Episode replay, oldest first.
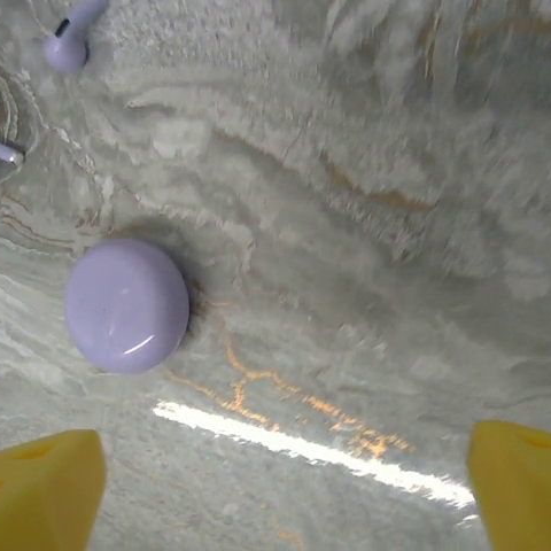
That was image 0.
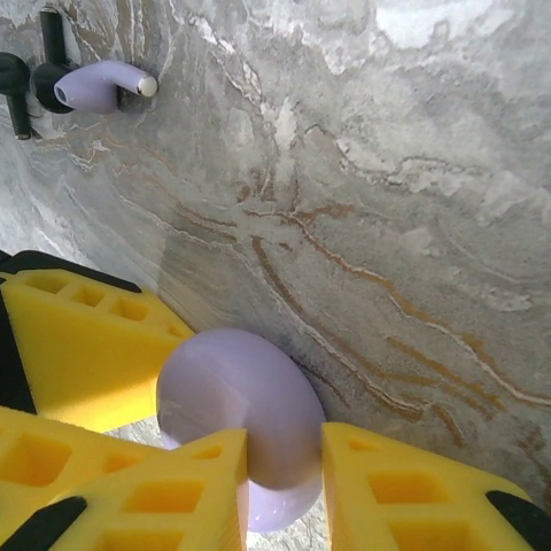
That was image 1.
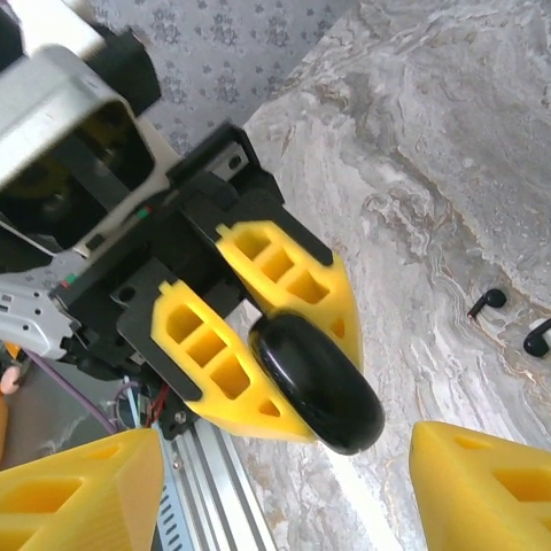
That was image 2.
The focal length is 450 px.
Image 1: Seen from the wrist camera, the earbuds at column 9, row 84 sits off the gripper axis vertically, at 6.6 centimetres up.
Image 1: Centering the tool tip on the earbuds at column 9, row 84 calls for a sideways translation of 10.6 centimetres left.
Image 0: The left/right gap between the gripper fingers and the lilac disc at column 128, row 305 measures 5.3 centimetres left.
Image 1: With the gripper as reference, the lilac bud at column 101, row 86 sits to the left.
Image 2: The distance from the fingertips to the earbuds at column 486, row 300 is 31.5 centimetres.
